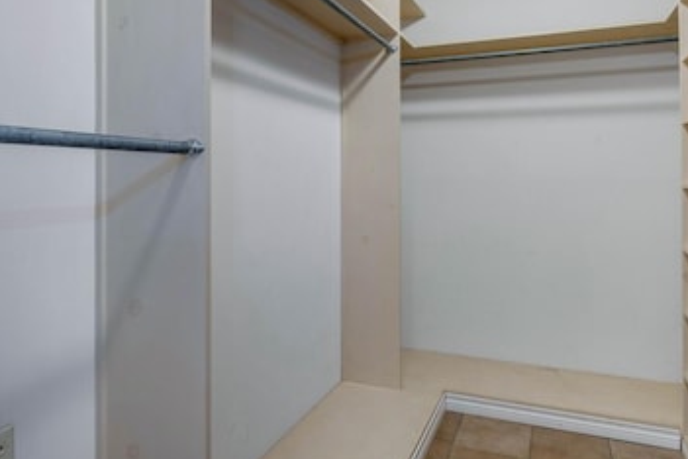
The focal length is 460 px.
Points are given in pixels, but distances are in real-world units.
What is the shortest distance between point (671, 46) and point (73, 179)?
9.32ft

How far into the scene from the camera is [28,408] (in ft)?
3.28

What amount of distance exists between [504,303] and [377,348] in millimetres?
892

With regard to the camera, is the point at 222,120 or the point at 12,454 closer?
the point at 12,454

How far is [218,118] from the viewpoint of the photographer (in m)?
1.58

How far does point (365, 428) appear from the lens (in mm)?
2125

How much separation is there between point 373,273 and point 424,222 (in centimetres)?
71

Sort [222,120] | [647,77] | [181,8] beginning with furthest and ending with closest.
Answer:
[647,77] → [222,120] → [181,8]

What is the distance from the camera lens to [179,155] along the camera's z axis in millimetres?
1009

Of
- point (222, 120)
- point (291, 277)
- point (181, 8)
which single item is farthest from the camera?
point (291, 277)

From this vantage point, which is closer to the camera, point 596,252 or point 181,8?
point 181,8

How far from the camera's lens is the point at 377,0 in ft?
7.41

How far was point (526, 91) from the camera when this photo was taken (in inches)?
105

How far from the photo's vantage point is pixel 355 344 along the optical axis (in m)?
2.51

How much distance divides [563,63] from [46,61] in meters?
2.57

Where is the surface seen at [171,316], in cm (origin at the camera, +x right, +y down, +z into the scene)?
(-38, 18, 104)

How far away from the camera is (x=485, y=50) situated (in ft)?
8.64

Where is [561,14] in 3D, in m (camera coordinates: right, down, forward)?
(1.17, -1.17, 2.40)

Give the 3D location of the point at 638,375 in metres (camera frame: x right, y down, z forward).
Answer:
(1.60, 0.77, 2.63)

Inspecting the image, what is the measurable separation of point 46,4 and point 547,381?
273 cm

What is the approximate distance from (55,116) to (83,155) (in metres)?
0.10

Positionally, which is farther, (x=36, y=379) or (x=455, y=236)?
(x=455, y=236)

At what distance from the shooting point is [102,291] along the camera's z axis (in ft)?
3.64
